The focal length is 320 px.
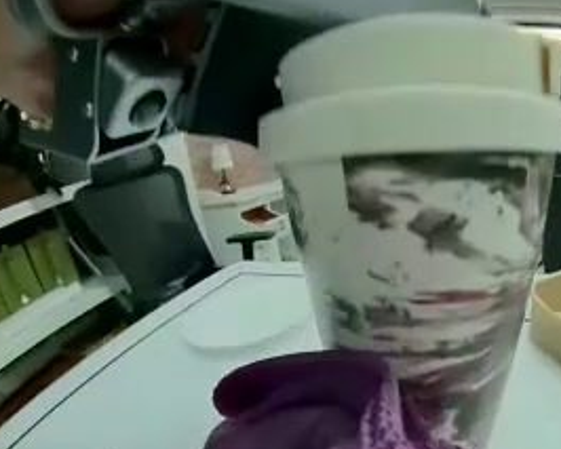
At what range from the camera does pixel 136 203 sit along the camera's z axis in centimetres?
157.3

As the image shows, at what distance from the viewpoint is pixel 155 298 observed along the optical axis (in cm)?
145.9

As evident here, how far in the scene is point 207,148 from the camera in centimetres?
302.3

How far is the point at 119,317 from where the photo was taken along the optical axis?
1563 mm

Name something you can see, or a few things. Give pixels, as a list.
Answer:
- drink container (424, 260)

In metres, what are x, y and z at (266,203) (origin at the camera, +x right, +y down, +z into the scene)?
(-0.115, -0.175, 2.786)

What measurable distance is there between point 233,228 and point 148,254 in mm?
1072

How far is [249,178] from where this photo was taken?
11.441 ft

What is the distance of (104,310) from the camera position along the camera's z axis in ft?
5.237

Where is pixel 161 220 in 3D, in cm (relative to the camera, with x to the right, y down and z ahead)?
(-58.5, -3.4, 164.4)

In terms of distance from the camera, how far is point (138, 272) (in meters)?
1.450

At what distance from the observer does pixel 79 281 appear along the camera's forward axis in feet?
5.502
